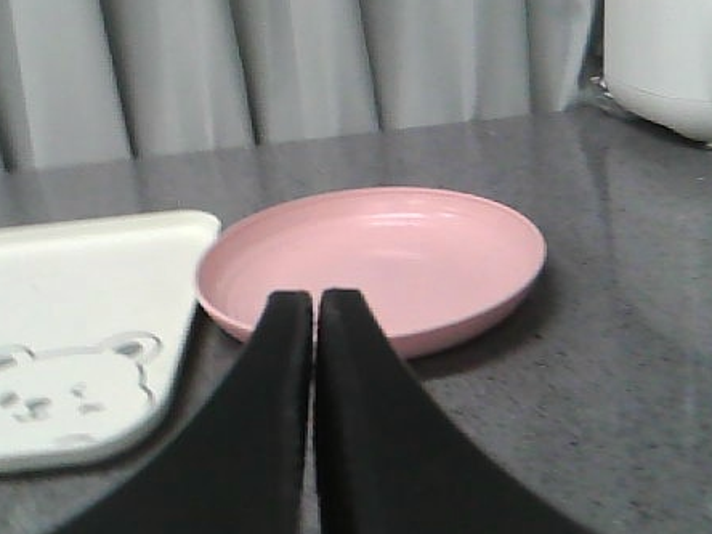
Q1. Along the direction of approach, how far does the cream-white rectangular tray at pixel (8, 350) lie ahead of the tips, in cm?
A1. ~27.0 cm

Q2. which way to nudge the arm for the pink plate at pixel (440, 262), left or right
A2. right

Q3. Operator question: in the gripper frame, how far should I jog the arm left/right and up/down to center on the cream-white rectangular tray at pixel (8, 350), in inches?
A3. left by 6.6 in, down by 7.5 in

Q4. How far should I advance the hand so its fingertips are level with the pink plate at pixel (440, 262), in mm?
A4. ~320 mm

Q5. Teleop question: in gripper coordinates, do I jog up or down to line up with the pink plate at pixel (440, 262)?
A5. down

